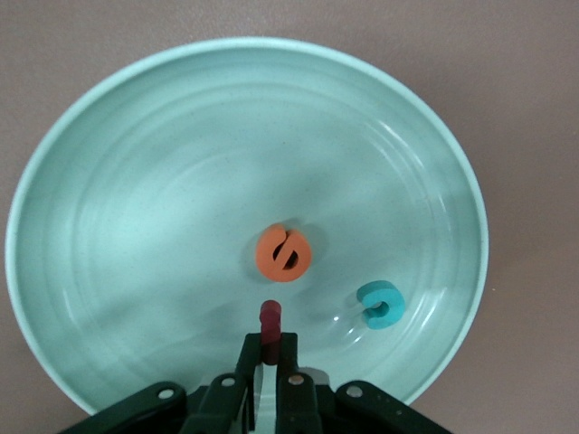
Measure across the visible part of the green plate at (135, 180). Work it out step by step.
Real span ≈ 18.5 cm
Opposite edges: (6, 230), (485, 216)
Apparent span = √((485 - 6)² + (230 - 216)²) = 479 px
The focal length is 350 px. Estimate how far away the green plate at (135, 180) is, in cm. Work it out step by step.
Distance from the camera = focal length · real span / apparent span = 350 · 18.5 / 479 = 13.5 cm
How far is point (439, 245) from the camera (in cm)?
16.3
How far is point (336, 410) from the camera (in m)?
0.108
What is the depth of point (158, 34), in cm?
13.4
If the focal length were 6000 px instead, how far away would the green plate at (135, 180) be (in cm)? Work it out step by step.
Distance from the camera = focal length · real span / apparent span = 6000 · 18.5 / 479 = 231.7 cm
